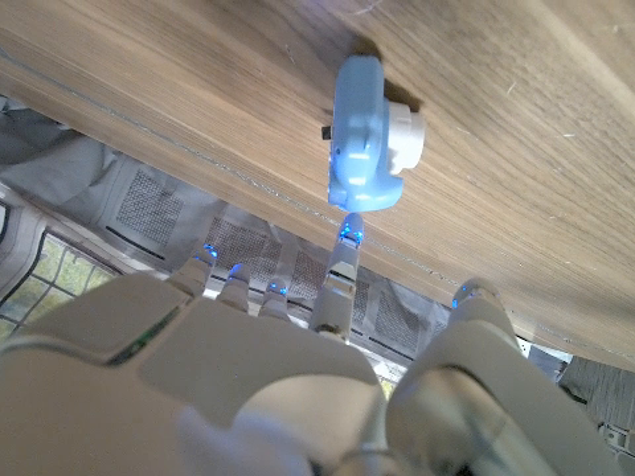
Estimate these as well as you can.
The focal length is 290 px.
### Tell me the distance from the viewpoint to the surface at x=627, y=46. (in inches) Return JSON.
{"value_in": 4.1}

### How far is the surface at x=627, y=46 away from the surface at x=527, y=131? (in inches) Return JSON.
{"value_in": 2.0}

### The surface at x=136, y=239 vs the surface at x=282, y=86: how much deeper into the scene is the first? (in inches) Return JSON.
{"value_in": 16.1}

### Compute the depth of the surface at x=483, y=62 in camera coordinates. (in inches) Return JSON.
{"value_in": 5.0}

### How far is the surface at x=483, y=62 away from the surface at x=315, y=173? (in inches) Return JSON.
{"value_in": 7.5}

### Which is the more faraway one, the surface at x=527, y=131 or the surface at x=315, y=173? Return JSON.
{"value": "surface at x=315, y=173"}

### Under 12 inches from the camera, the surface at x=188, y=213? Return JSON.
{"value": false}

